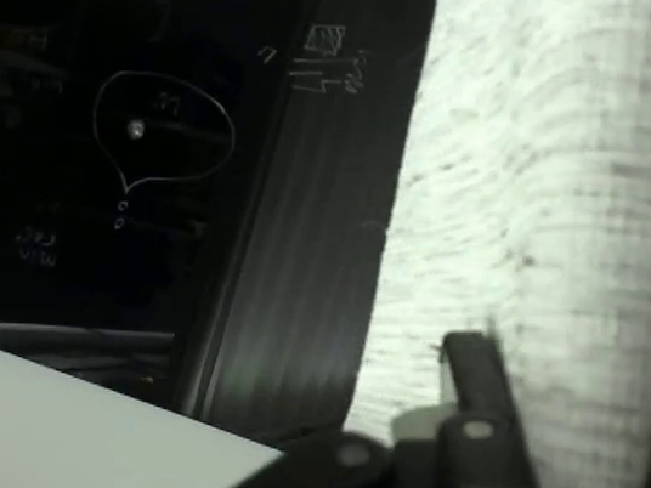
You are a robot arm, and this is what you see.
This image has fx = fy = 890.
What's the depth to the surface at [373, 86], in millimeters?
1657 millimeters.
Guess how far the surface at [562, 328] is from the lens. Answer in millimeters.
133 millimeters.
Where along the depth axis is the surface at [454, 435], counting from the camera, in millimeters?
126 millimeters.
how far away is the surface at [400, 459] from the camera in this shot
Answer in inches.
5.0 inches.
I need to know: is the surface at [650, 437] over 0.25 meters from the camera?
No.
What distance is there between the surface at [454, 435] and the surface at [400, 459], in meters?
0.009 meters.
